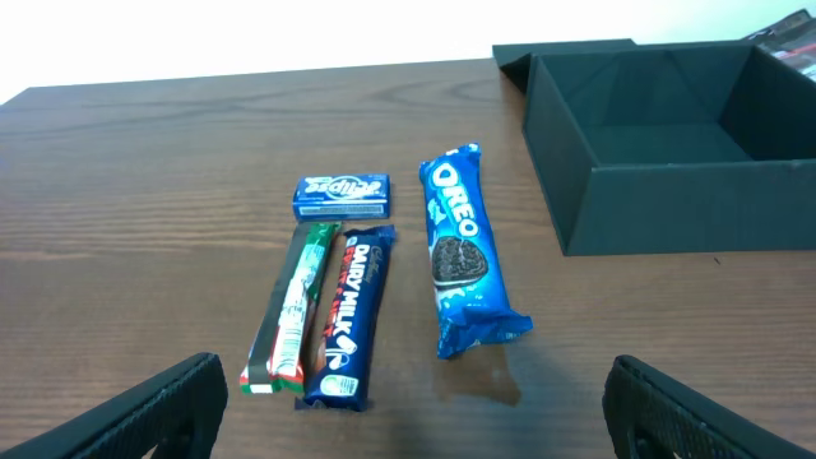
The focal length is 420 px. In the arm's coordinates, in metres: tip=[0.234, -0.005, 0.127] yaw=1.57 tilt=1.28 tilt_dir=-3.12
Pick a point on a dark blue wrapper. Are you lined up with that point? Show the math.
Dark blue wrapper: pixel (338, 383)
Spot straight below the gripper: below the image
Error right in the image ≈ -0.046 m
Error up in the image ≈ 0.061 m
Image right, in the arm's axes = (cos(yaw), sin(yaw)) = (cos(1.57), sin(1.57)) = (0.001, 1.000)
Image up, in the arm's axes = (-sin(yaw), cos(yaw)) = (-1.000, 0.001)
Move = error right × image right + error up × image up = -0.046 × (0.001, 1.000) + 0.061 × (-1.000, 0.001) = (-0.061, -0.046) m
New position = tip + move = (0.234, -0.005) + (-0.061, -0.046) = (0.173, -0.051) m
Distance to move = √((-0.061)² + (-0.046)²) = 0.076 m
Lined up (within 0.02 m)? 0.076 ≥ 0.02, so no
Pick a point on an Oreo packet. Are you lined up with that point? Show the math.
Oreo packet: pixel (480, 320)
Spot straight below the gripper: below the image
Error right in the image ≈ 0.033 m
Error up in the image ≈ 0.088 m
Image right, in the arm's axes = (cos(yaw), sin(yaw)) = (cos(1.57), sin(1.57)) = (0.001, 1.000)
Image up, in the arm's axes = (-sin(yaw), cos(yaw)) = (-1.000, 0.001)
Move = error right × image right + error up × image up = 0.033 × (0.001, 1.000) + 0.088 × (-1.000, 0.001) = (-0.088, 0.033) m
New position = tip + move = (0.234, -0.005) + (-0.088, 0.033) = (0.146, 0.028) m
Distance to move = √((-0.088)² + 0.033²) = 0.094 m
Lined up (within 0.02 m)? 0.094 ≥ 0.02, so no
